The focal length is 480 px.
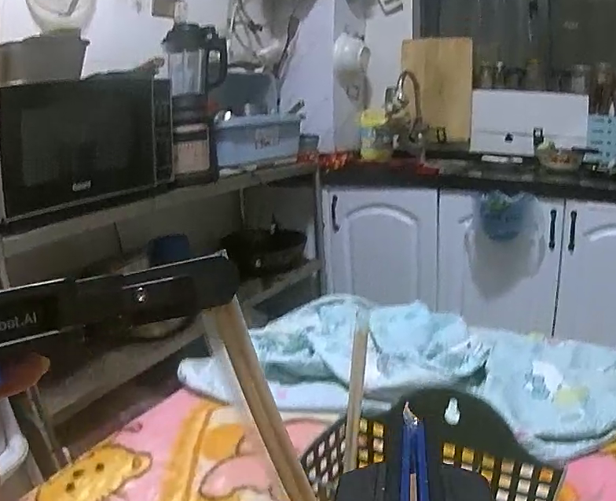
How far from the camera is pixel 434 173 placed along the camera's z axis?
59.54 inches

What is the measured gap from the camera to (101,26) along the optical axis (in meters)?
1.278

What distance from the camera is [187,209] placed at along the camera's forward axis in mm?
1694

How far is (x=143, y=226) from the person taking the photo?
152.1cm

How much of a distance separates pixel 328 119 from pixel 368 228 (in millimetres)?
557

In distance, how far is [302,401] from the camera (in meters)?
0.592

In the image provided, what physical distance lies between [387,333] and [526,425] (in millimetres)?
254

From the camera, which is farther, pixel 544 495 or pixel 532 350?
pixel 532 350

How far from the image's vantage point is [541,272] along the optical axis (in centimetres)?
139.4

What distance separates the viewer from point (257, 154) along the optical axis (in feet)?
4.950

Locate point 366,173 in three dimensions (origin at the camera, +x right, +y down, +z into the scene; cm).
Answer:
(19.4, -26.5, 163.5)

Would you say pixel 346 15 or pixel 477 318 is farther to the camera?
pixel 346 15

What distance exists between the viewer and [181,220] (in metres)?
1.666

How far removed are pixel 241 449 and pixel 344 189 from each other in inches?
50.23

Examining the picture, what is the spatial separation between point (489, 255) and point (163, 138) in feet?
3.406

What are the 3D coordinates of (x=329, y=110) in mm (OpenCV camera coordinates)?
(72, -577, 1942)

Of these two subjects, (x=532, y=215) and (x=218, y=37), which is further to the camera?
(x=532, y=215)
